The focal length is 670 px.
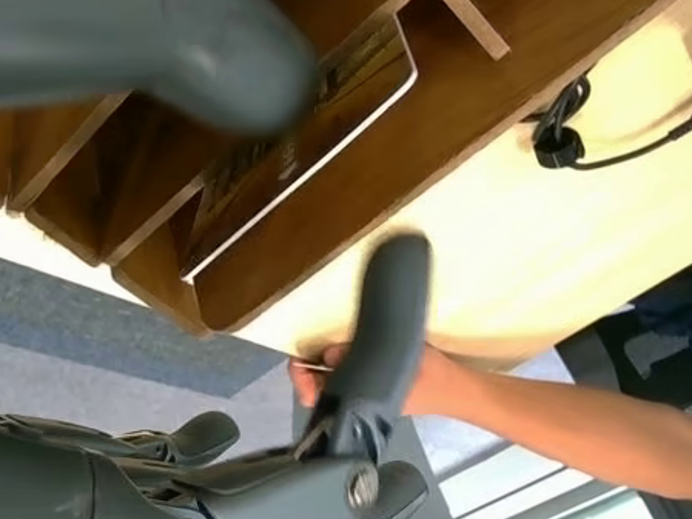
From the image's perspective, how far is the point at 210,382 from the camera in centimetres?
188.0

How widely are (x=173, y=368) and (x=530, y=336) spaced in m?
1.40

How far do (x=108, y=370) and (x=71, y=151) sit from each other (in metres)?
1.71

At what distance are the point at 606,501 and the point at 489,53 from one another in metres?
3.72

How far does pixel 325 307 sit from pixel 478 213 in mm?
110

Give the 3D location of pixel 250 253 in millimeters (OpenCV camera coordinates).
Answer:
(-25, -2, 168)

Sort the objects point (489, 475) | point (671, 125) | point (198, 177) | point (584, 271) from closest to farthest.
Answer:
point (198, 177) < point (671, 125) < point (584, 271) < point (489, 475)

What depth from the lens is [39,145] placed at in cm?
14.9

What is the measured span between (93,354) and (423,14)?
1.66 m

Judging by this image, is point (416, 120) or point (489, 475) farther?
point (489, 475)

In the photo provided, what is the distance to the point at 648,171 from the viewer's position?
0.42 metres

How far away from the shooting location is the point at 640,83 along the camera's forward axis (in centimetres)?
35.1

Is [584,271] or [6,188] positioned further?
[584,271]

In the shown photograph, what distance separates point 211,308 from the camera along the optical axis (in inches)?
6.67

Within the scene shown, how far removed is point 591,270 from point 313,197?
37.4 centimetres

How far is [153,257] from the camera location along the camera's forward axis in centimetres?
17.3

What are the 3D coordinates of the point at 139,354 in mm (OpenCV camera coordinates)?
(-544, 251, 1690)

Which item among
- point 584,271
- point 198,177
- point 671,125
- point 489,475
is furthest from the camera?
point 489,475

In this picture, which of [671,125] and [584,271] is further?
[584,271]

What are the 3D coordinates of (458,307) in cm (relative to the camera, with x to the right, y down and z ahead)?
(7.7, 3.4, 47.5)

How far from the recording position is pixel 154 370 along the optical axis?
1.76 metres

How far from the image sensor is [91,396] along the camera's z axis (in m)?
1.80

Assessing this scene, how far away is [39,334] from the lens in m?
1.56
